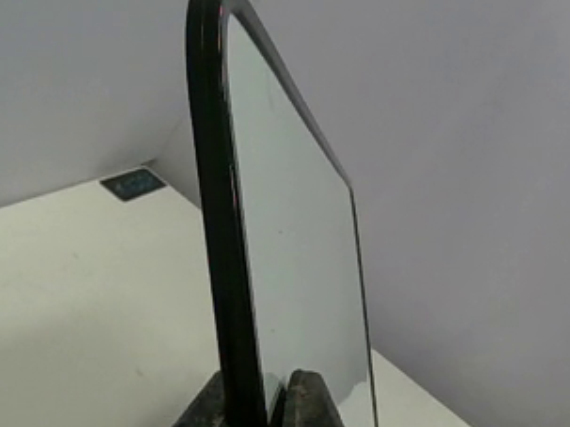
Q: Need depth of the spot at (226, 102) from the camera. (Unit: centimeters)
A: 12.2
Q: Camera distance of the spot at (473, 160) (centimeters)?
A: 81.8
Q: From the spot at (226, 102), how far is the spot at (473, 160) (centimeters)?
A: 72.9
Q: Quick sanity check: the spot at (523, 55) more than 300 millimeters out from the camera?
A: yes
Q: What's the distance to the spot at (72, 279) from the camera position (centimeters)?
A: 59.3
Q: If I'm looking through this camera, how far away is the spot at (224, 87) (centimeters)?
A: 12.3
